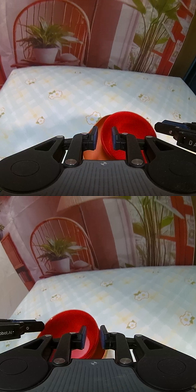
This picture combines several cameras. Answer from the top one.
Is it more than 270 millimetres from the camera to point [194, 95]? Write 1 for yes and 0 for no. 1
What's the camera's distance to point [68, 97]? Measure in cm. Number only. 33.0
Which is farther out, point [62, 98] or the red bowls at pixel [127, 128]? point [62, 98]
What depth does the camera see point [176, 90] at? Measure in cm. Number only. 45.1
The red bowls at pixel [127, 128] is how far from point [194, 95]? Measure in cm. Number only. 55.7
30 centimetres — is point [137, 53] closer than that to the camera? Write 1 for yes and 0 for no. 0
